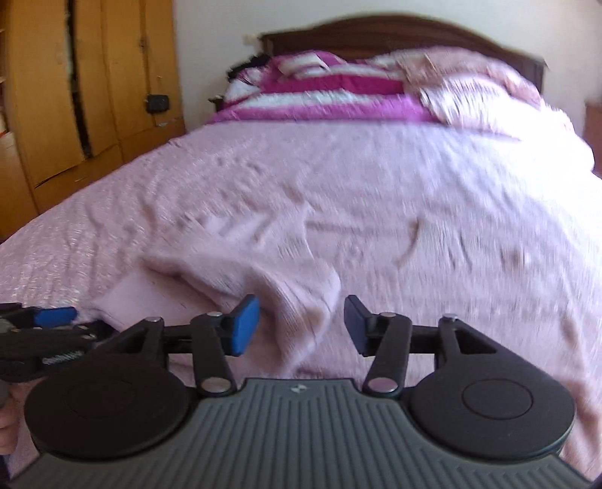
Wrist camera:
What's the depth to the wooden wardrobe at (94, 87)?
The depth is 138 centimetres.

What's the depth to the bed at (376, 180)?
The depth is 48 centimetres.

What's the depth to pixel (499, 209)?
The depth is 38 centimetres.

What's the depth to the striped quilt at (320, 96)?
The depth is 136 centimetres.

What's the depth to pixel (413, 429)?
The depth is 4 centimetres.

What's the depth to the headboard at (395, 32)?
The depth is 148 centimetres.

